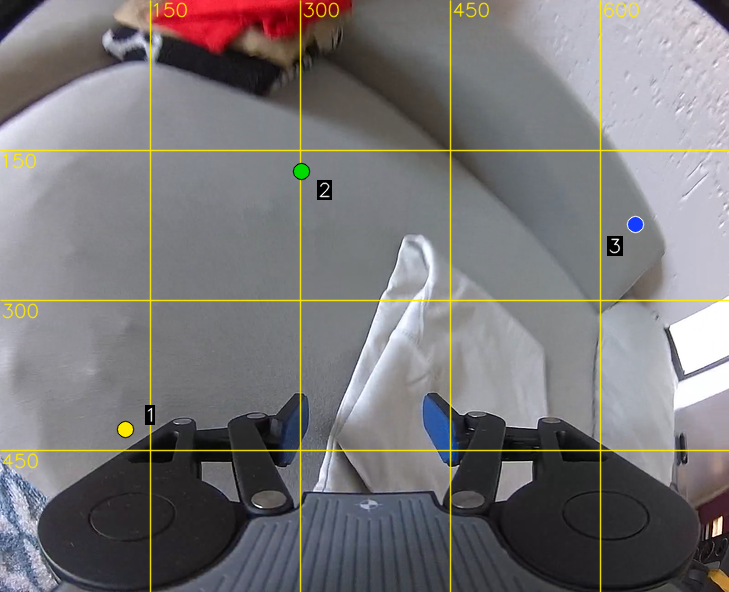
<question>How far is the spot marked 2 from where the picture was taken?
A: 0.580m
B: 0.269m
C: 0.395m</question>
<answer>B</answer>
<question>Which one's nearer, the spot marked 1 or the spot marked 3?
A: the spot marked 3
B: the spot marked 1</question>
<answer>B</answer>
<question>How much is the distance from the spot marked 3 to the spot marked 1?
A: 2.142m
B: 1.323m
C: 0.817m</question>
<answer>C</answer>
